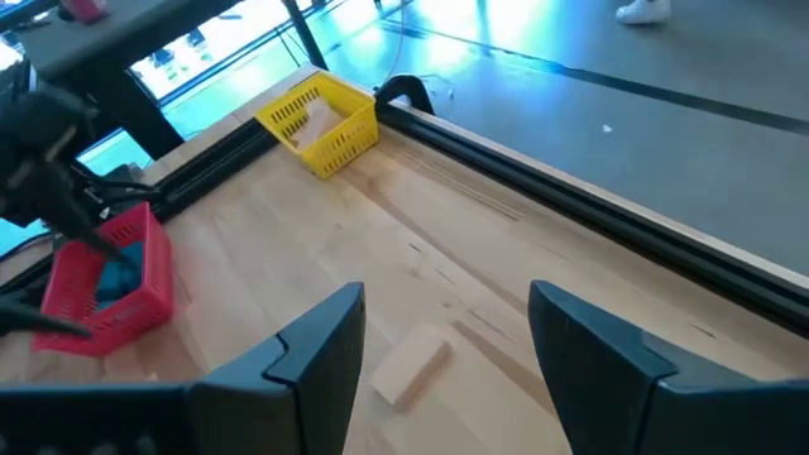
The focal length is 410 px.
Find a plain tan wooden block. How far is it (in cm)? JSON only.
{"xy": [420, 354], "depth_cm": 30.3}
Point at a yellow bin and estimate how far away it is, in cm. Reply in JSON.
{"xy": [282, 115], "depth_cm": 56.3}
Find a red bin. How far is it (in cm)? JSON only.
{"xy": [119, 322], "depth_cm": 40.0}
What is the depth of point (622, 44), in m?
1.996
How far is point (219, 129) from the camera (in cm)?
65.3
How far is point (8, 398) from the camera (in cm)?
3.6
